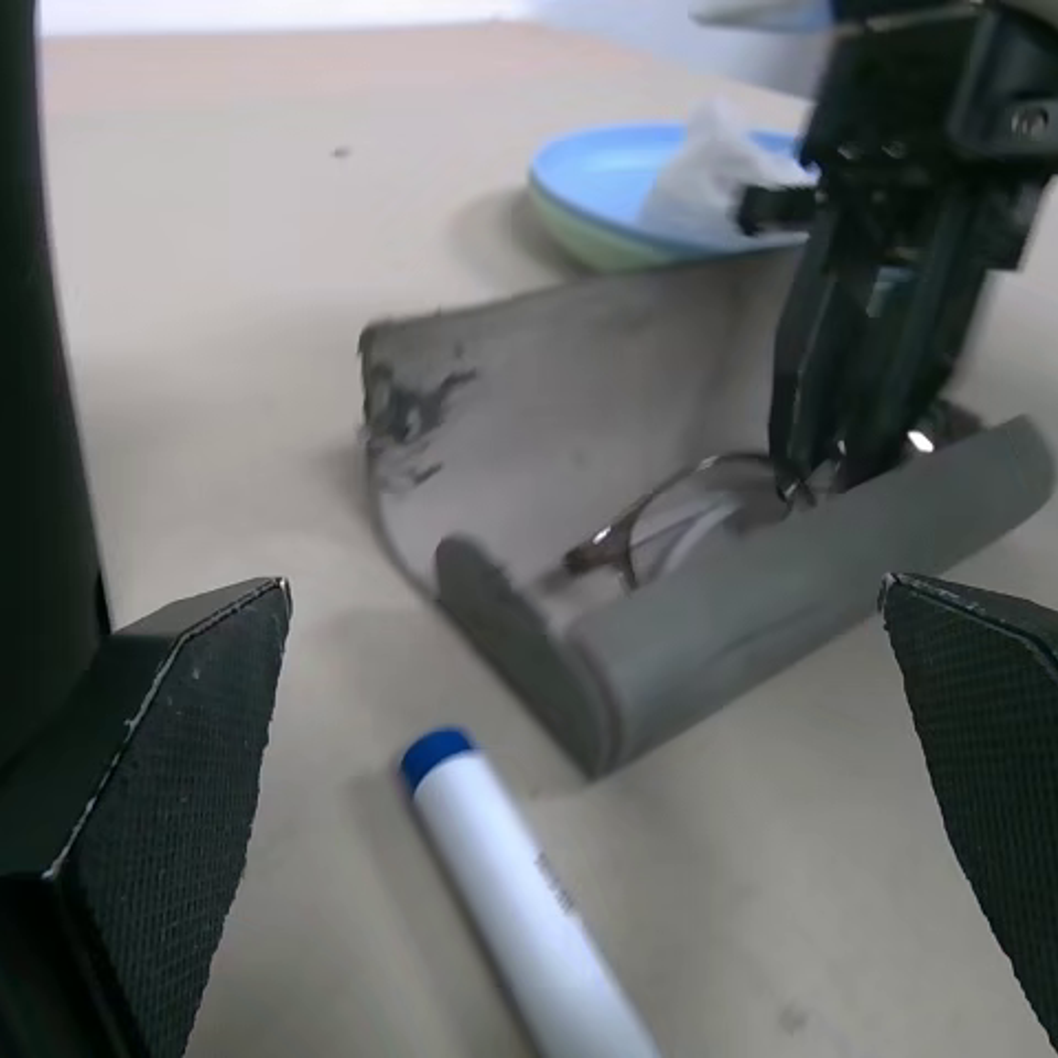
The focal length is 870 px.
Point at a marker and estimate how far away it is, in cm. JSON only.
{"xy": [578, 1012], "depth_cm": 11.9}
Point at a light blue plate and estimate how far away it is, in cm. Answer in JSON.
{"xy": [591, 177], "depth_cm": 38.7}
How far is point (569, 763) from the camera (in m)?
0.162
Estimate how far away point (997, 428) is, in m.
0.213
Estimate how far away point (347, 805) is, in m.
0.150
